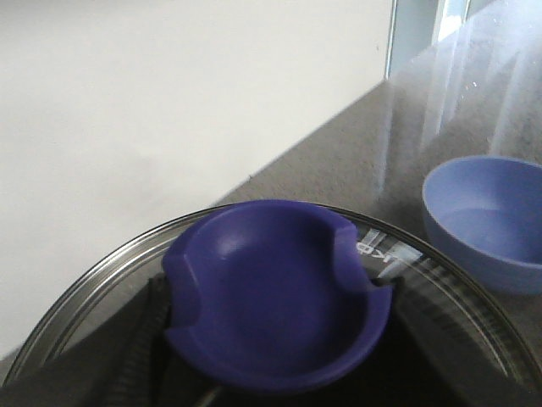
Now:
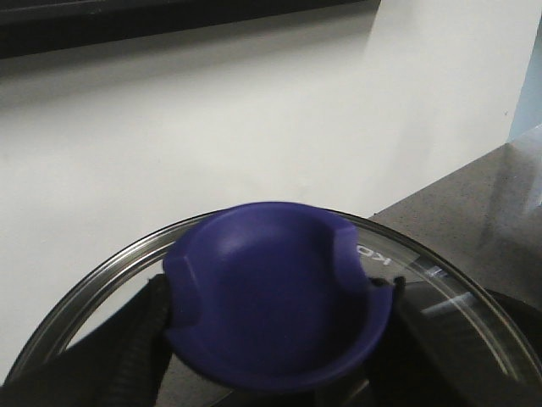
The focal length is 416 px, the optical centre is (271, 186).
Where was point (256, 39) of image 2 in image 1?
out of view
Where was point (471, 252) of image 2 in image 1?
[349, 203]
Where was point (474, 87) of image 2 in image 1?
[338, 23]
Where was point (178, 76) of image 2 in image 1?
out of view
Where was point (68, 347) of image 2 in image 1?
on the gripper
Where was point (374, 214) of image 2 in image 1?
[250, 177]
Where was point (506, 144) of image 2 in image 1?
[384, 83]
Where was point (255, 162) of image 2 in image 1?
[58, 138]
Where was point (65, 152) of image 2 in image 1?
out of view
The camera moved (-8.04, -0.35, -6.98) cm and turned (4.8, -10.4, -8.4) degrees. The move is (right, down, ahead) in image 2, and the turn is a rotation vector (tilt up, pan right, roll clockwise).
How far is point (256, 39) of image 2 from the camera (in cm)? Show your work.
Match in image 1: out of view, so can't triangulate
Depth by eye ≈ 36.2 cm
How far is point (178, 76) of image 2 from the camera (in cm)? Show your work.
Match in image 1: out of view, so can't triangulate
Depth by eye ≈ 33.1 cm
